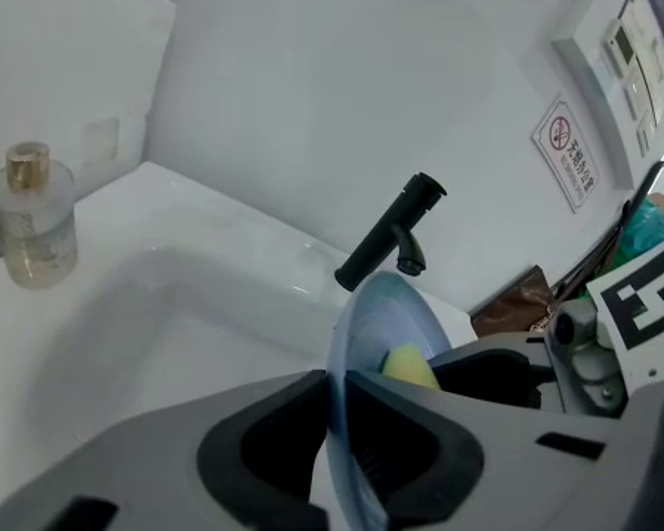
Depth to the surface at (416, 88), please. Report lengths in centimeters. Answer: roughly 25.6 cm
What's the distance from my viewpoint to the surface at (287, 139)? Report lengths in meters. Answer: roughly 0.297 m
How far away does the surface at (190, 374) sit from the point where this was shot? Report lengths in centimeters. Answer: roughly 22.5 cm
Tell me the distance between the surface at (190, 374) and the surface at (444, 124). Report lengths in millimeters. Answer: roughly 488 mm
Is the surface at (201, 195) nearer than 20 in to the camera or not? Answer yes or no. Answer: yes
